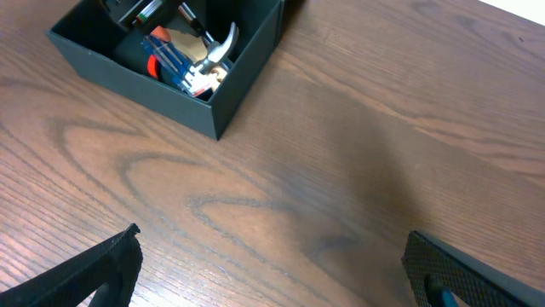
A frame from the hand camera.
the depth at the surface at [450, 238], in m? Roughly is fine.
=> Approx. 0.32 metres
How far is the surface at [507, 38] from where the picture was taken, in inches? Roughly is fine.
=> Approx. 19 inches
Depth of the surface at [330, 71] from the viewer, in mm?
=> Approx. 405 millimetres
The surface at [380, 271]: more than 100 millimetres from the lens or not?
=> Yes
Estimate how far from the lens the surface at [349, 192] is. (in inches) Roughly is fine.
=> Approx. 13 inches
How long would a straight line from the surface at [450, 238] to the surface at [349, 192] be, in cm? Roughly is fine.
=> Approx. 13 centimetres
